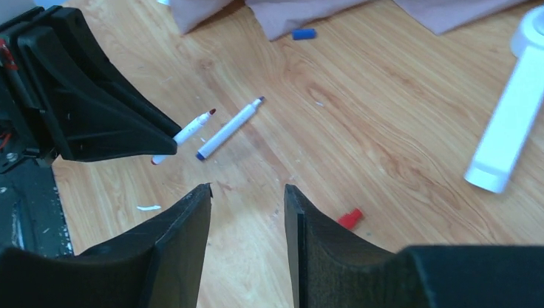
the surface at <7, 99> z-depth: 19.5 centimeters
the surface at <445, 63> z distance from camera: 36.2 centimeters
measured depth of the surface at <369, 1>: 42.7 centimeters
distance camera to the surface at <27, 123>: 20.8 centimeters
foreground pick, the surface at <114, 12> vs the surface at <88, 147>: the surface at <88, 147>
the surface at <344, 192> depth from viewpoint: 33.0 centimeters
distance between the surface at <88, 147> and the surface at <27, 123>: 4.3 centimeters
